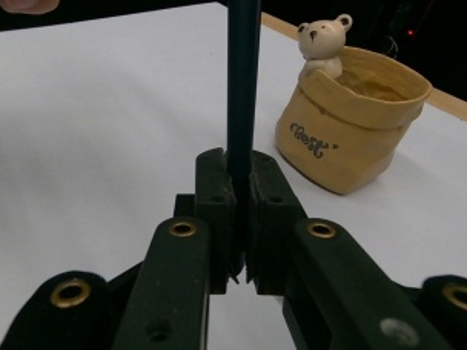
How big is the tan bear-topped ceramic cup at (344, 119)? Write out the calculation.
Physical size ≈ 9.8 cm
Endpoints: (310, 177), (384, 55)
Apparent size = √((384 − 310)² + (177 − 55)²) = 143 px
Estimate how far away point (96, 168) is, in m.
0.239
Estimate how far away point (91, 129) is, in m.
0.270
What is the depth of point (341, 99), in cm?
19.7
